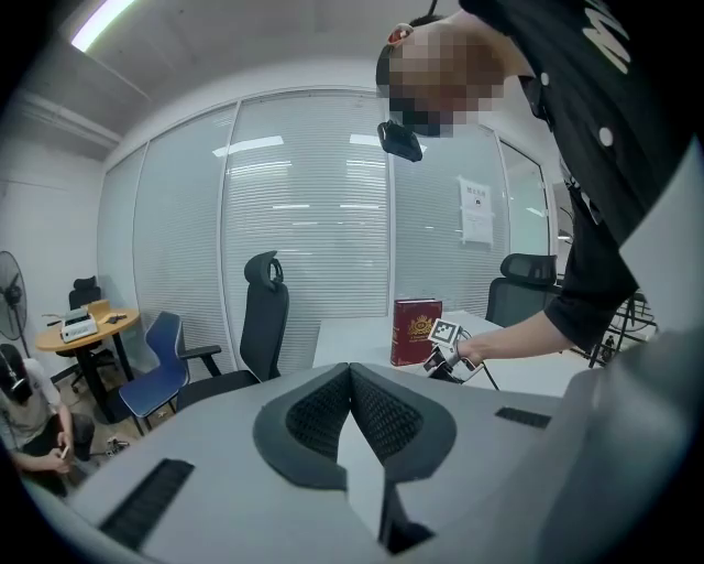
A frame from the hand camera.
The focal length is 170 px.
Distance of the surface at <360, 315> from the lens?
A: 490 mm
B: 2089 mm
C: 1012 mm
C: 1012 mm
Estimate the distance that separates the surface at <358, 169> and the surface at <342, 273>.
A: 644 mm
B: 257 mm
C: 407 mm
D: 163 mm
A: 644 mm
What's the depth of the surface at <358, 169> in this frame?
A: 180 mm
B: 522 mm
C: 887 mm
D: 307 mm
C: 887 mm
